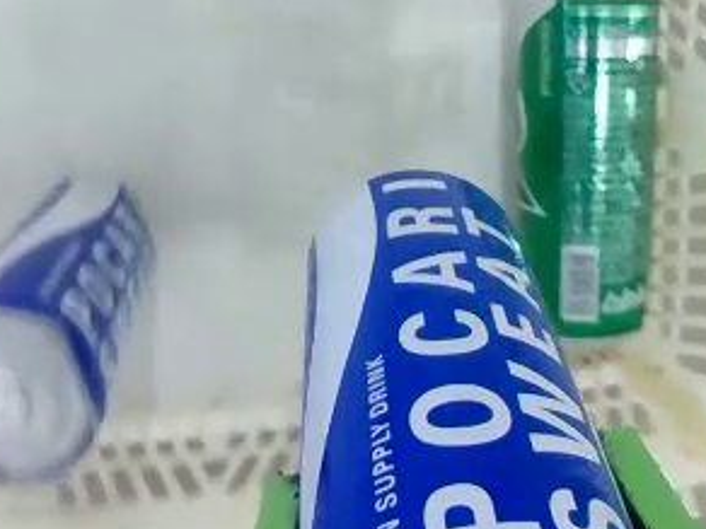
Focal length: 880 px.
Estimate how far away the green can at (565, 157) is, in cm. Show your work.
Physical size ≈ 5.3 cm
Edge pixels: (516, 157), (656, 157)
Size in the image = 656 − 516 = 140 px
Depth = focal length × physical size / size in the image = 880 × 5.3 / 140 = 33.3 cm
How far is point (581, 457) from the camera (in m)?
0.114
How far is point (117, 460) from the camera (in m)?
0.316
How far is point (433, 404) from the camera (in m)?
0.122
